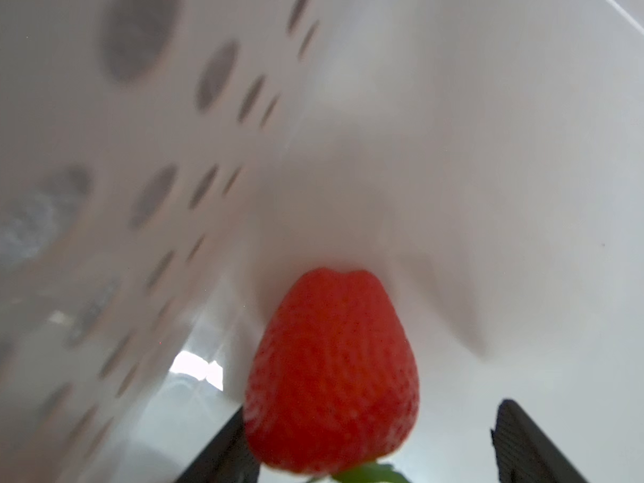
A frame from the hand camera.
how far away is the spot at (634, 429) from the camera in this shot Close to 111mm.
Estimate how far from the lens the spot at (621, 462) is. I'd say 114mm.
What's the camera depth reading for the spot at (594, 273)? Close to 99mm.
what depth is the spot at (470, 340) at Maybe 105mm.
